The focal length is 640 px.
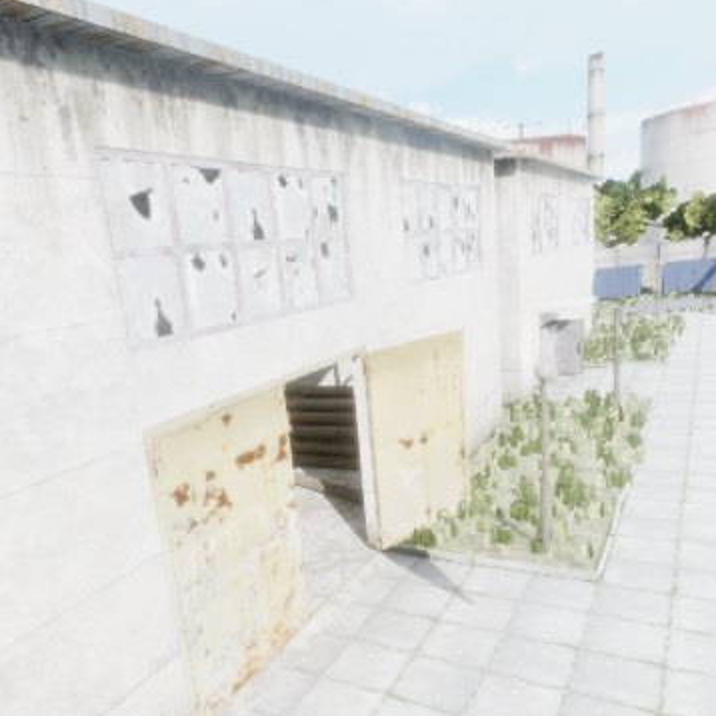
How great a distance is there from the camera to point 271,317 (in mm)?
9247

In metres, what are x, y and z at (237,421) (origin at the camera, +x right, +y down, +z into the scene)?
(-1.62, 0.84, 8.26)

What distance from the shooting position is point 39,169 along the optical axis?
5729 millimetres

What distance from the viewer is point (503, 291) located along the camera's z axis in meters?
22.7

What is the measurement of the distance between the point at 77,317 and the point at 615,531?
1052 centimetres

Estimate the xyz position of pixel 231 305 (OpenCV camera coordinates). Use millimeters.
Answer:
(-4866, -1931, 23995)

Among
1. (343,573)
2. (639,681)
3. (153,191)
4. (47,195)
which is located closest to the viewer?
(47,195)

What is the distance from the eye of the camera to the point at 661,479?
15402 mm

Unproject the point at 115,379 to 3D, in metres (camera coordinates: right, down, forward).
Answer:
(-2.56, 0.22, 6.42)

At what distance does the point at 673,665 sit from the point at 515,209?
15976 millimetres

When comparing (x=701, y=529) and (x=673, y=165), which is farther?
(x=673, y=165)

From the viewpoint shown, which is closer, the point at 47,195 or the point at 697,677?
the point at 47,195

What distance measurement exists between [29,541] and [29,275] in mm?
2443

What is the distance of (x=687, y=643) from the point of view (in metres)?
9.14

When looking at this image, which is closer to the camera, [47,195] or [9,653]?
[9,653]

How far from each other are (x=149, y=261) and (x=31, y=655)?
2180cm

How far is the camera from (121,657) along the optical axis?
6267mm

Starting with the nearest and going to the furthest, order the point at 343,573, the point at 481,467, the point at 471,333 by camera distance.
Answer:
the point at 343,573 < the point at 481,467 < the point at 471,333

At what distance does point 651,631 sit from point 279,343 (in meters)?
6.68

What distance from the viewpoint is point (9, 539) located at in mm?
5161

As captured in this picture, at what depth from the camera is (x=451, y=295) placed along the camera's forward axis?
16.3m

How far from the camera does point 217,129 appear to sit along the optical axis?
817 cm

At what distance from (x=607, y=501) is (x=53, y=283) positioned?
11495 millimetres
